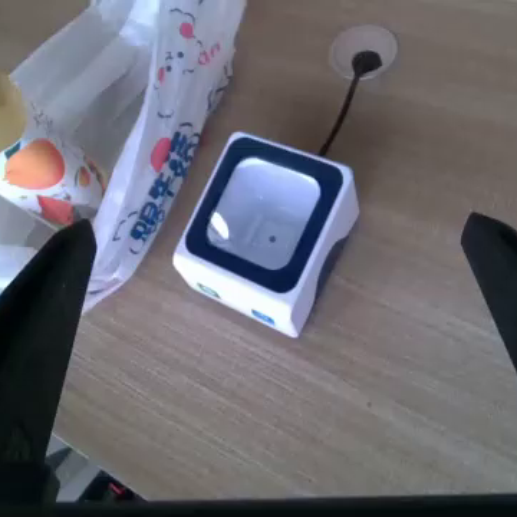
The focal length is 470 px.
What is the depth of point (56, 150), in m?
0.344
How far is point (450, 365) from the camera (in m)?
0.319
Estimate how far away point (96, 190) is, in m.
0.398
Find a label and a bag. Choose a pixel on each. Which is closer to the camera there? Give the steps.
Label: pixel (40, 173), depth ≈ 33.8 cm
Bag: pixel (127, 78), depth ≈ 45.6 cm
Comparison: 33.8 < 45.6
Closer: label
